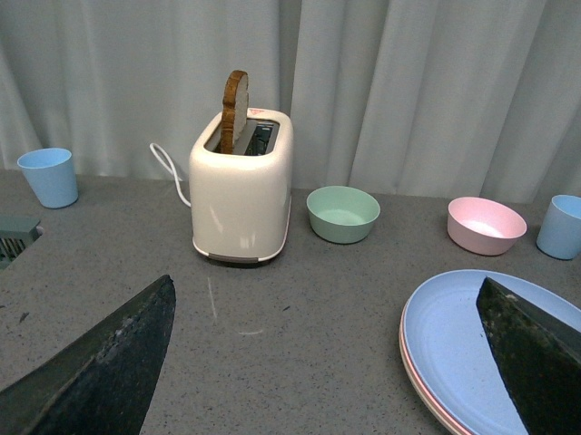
- Relative to the gripper's current aim, how far over and up or down is the blue plate at 450,357? No need to be exact.
- Just 0.17 m right and 0.26 m down.
- If the hand keeps moving straight where it points, how far until the fingertips are level with the blue plate at 450,357? No need to be exact.
- 0.19 m ahead.
